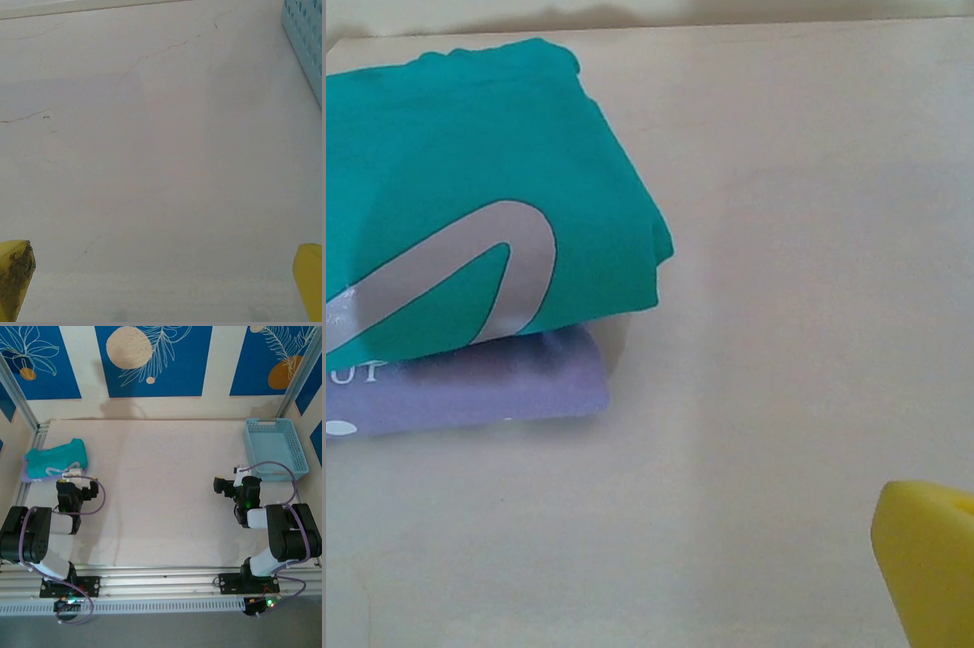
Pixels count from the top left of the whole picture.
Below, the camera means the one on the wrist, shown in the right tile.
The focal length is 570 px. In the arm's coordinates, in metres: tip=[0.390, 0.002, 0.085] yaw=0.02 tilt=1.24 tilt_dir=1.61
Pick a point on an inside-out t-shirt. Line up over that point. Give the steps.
Inside-out t-shirt: at (363, 217)
Where the gripper would land: (603, 638)
Error right in the picture ~ -0.057 m
Error up in the picture ~ 0.076 m
Picture right, in the arm's axes = (cos(yaw), sin(yaw)) = (cos(0.02), sin(0.02)) = (1.000, 0.020)
Picture up, in the arm's axes = (-sin(yaw), cos(yaw)) = (-0.020, 1.000)
Move = error right * picture right + error up * picture up = -0.057 * (1.000, 0.020) + 0.076 * (-0.020, 1.000) = (-0.059, 0.075) m
Target = tip + move = (0.390, 0.002) + (-0.059, 0.075) = (0.331, 0.077) m
Length of the move = sqrt((-0.059)**2 + 0.075**2) = 0.095 m
Lined up before the move (within 0.02 m)? 0.095 >= 0.02, so no
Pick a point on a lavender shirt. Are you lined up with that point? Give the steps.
Lavender shirt: at (405, 402)
Where the gripper would land: (603, 638)
Error right in the picture ~ -0.057 m
Error up in the picture ~ 0.056 m
Picture right, in the arm's axes = (cos(yaw), sin(yaw)) = (cos(0.02), sin(0.02)) = (1.000, 0.020)
Picture up, in the arm's axes = (-sin(yaw), cos(yaw)) = (-0.020, 1.000)
Move = error right * picture right + error up * picture up = -0.057 * (1.000, 0.020) + 0.056 * (-0.020, 1.000) = (-0.058, 0.055) m
Target = tip + move = (0.390, 0.002) + (-0.058, 0.055) = (0.332, 0.057) m
Length of the move = sqrt((-0.058)**2 + 0.055**2) = 0.080 m
Lined up (within 0.02 m)? 0.080 >= 0.02, so no
